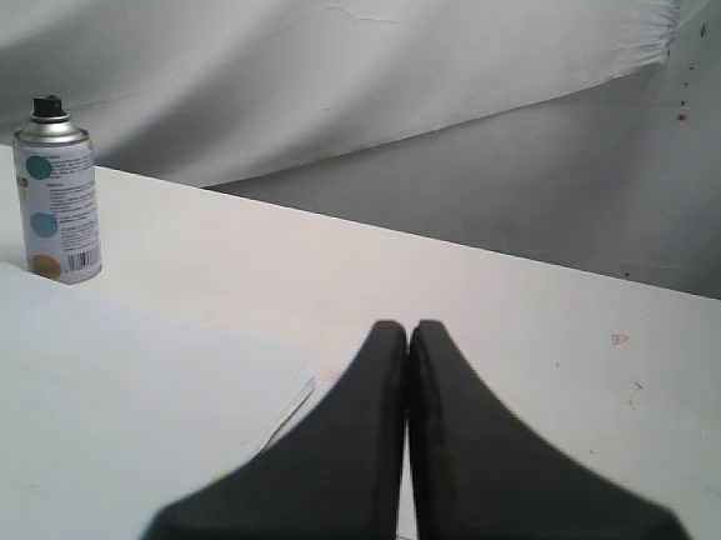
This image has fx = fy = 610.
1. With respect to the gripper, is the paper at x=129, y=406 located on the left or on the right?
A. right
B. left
B
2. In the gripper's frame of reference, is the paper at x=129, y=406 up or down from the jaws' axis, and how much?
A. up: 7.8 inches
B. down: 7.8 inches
B
